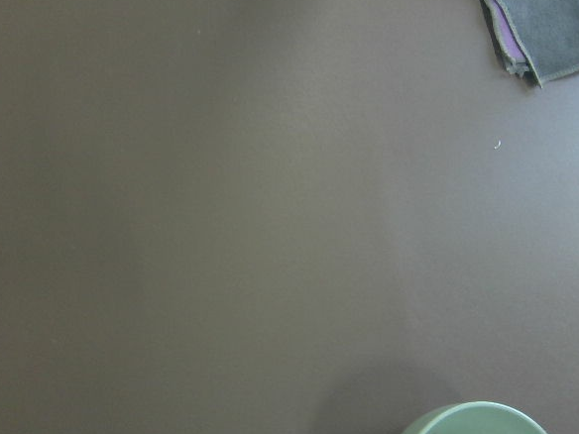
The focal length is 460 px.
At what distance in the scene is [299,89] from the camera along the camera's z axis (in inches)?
14.56

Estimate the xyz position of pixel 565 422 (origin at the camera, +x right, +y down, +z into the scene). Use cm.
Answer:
(22.2, 16.5, 36.8)

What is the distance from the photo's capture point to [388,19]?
1.352 ft

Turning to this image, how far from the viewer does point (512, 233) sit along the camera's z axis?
39.6 centimetres

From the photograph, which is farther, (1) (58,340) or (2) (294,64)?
(2) (294,64)

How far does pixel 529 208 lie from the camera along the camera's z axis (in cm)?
40.8

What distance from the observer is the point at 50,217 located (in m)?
0.296

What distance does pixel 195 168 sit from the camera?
331 millimetres

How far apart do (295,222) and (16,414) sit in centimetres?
21.2

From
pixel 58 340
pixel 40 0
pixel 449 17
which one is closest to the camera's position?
pixel 58 340

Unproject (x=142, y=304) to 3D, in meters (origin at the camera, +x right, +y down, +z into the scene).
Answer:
(-0.096, 0.057, 0.300)

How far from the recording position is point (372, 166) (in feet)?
1.222

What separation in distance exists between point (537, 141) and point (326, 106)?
0.687 feet

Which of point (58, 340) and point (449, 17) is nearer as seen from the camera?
point (58, 340)

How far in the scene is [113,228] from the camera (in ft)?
1.002

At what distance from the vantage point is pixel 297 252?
0.338 m

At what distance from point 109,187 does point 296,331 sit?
16.2cm

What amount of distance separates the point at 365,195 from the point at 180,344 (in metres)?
0.176

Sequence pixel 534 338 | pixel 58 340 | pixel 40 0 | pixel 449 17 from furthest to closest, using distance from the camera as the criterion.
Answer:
pixel 449 17 → pixel 534 338 → pixel 40 0 → pixel 58 340

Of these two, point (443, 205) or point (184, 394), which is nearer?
point (184, 394)

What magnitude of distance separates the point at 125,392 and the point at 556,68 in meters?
0.474

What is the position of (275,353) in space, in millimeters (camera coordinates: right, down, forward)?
(-10, 94, 316)

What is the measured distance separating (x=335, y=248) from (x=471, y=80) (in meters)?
0.213
